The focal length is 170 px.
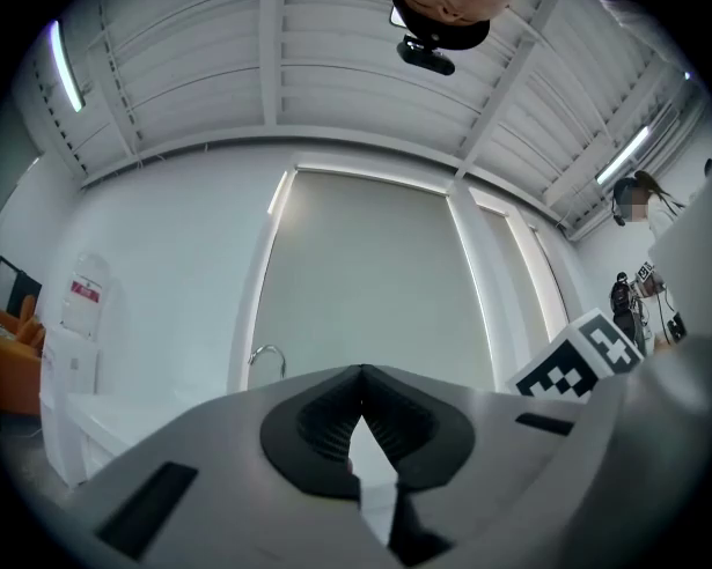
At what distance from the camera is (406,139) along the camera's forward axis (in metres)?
1.347

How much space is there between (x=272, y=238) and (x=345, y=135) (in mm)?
1093

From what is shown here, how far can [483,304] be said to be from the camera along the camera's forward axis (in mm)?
1130

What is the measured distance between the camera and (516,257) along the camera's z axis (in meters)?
1.482

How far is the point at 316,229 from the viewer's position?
1.154 m

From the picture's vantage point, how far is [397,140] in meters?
1.247

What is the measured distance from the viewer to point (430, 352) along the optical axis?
94.9cm

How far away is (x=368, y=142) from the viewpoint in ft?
4.197

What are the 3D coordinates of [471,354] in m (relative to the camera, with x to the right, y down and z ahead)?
(0.763, 0.466, 0.983)

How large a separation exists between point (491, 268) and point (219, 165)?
2321 mm

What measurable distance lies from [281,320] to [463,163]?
2.100 m

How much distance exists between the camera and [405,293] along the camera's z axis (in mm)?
1074

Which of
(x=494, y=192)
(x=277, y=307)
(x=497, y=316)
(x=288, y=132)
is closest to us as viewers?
(x=277, y=307)

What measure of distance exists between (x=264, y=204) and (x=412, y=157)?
5.010 ft

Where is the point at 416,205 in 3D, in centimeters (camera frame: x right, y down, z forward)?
(54.3, -71.7, 144.3)

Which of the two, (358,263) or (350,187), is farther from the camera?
(350,187)

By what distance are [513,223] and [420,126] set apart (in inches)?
63.64

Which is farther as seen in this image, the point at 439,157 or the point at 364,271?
the point at 439,157

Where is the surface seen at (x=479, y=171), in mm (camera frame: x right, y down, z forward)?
(1314, -1198, 1418)

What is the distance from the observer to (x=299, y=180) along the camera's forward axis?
1330 mm

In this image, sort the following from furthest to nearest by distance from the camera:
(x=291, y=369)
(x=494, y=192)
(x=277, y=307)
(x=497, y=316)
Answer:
1. (x=494, y=192)
2. (x=497, y=316)
3. (x=277, y=307)
4. (x=291, y=369)

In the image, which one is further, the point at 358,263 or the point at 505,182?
the point at 505,182

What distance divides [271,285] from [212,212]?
0.626 metres
